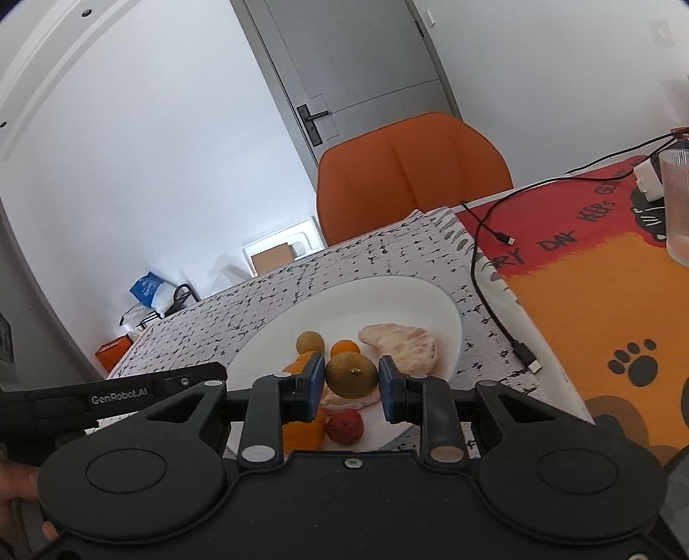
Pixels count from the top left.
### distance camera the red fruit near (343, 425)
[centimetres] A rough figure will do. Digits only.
19

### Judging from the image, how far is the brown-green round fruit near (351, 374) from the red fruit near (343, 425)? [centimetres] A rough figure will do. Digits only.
8

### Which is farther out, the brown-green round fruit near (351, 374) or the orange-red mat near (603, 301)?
orange-red mat

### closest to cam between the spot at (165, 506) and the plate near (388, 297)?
spot at (165, 506)

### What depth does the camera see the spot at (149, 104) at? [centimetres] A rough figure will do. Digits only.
139

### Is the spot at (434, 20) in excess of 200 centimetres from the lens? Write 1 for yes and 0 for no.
0

